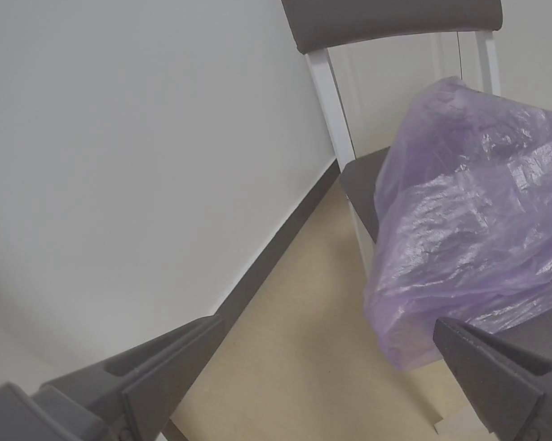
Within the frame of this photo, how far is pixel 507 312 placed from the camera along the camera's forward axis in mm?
82

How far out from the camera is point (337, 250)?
803mm

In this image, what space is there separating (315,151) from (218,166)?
494mm

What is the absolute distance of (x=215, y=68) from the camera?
57.7cm

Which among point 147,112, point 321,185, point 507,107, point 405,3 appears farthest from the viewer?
point 321,185

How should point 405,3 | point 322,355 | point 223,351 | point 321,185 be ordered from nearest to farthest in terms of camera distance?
point 405,3 → point 322,355 → point 223,351 → point 321,185

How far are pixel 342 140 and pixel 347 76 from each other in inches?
19.27

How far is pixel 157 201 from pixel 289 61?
64.2 cm

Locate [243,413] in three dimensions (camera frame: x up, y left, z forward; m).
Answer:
(-0.488, 0.105, 0.504)

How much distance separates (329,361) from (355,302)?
0.179 m

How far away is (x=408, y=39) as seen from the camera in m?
0.465

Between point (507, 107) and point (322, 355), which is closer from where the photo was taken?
point (507, 107)

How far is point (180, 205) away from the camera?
582mm

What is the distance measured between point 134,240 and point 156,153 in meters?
0.202

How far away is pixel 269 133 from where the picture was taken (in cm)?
77.0

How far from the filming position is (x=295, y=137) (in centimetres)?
86.8

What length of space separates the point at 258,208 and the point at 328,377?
537 mm

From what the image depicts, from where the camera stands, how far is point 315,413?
0.439m

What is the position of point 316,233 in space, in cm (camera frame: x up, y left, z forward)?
(-5.4, -15.9, 92.1)

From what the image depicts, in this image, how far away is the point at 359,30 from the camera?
0.777 ft

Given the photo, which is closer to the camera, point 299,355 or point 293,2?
point 293,2

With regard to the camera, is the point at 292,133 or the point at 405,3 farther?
the point at 292,133

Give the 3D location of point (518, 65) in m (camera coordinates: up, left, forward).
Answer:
(0.407, -0.607, 0.312)
